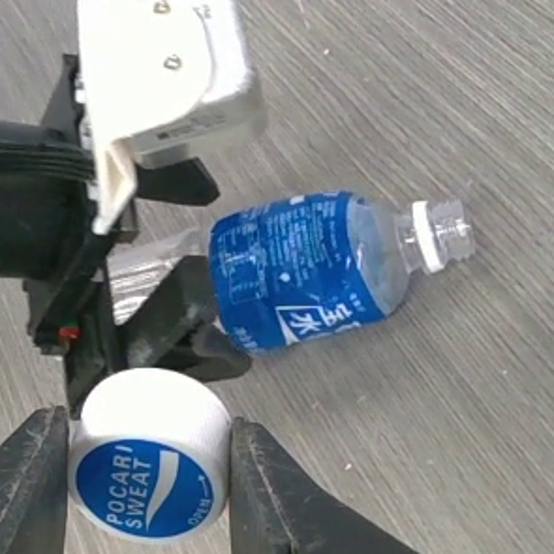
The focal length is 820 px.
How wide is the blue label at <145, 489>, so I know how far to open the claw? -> To fit around the blue label at <145, 489>, the fingers should spread 2.3 cm.
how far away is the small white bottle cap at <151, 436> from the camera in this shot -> The depth of the small white bottle cap at <151, 436> is 13.4 cm.
